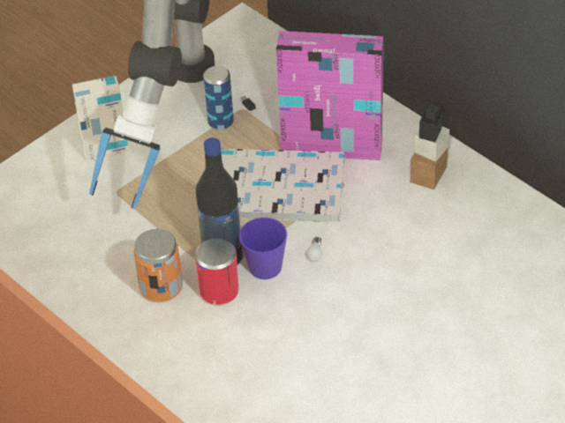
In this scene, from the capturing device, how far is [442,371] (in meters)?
3.03

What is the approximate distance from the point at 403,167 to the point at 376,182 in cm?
6.6

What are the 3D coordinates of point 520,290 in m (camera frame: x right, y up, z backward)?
(0.438, -0.146, -3.147)

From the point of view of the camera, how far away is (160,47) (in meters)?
3.13

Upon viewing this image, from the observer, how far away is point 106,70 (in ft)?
14.77

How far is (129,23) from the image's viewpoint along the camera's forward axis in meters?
4.62

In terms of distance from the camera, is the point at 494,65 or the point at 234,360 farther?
the point at 494,65

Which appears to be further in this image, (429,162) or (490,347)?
(429,162)

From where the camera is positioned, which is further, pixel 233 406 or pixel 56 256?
pixel 56 256

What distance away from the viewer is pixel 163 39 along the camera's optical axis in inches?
123.45

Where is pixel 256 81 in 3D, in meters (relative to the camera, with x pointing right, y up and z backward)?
(-0.054, 0.271, -3.554)

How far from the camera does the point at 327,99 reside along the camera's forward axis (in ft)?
10.75

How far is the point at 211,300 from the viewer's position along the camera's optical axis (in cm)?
313.6

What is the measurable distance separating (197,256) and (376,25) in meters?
0.75

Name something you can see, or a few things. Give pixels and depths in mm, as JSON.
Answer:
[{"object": "can", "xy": [218, 98], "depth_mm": 3389}, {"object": "jar", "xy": [158, 265], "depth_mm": 3081}]

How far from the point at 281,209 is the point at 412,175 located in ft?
0.88

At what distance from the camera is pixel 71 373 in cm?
292.0

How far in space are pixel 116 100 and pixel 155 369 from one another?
0.57 m
